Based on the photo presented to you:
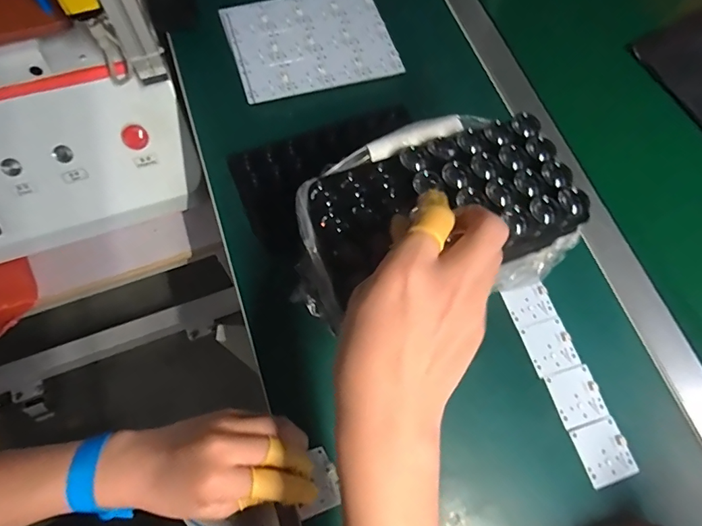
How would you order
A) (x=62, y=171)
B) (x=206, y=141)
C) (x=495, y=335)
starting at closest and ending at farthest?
1. (x=495, y=335)
2. (x=206, y=141)
3. (x=62, y=171)

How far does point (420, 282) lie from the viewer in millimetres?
215

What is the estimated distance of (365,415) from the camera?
0.719ft

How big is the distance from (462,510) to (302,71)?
46.6cm

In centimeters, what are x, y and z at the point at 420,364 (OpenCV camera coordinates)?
(3.4, 5.0, 22.2)

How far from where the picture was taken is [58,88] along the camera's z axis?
0.522 metres

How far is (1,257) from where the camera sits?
580 millimetres

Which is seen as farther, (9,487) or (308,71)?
(308,71)

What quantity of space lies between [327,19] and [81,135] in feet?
1.082

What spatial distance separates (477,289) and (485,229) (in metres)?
0.031

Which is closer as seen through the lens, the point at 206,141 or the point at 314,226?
the point at 314,226

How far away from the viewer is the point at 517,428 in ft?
1.301

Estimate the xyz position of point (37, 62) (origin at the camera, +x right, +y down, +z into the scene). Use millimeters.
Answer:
(-356, -228, 508)

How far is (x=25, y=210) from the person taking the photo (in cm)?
55.7

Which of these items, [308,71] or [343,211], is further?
[308,71]

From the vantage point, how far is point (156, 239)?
0.710 metres

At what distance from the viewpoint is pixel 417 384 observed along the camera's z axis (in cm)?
22.3

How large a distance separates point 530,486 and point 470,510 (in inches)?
2.17

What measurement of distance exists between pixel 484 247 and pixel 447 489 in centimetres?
25.0

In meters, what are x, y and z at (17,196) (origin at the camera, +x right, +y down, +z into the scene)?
(-0.410, -0.082, 0.549)

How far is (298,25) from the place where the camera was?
0.526 m

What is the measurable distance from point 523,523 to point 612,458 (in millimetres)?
96

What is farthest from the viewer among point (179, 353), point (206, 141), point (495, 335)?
point (179, 353)
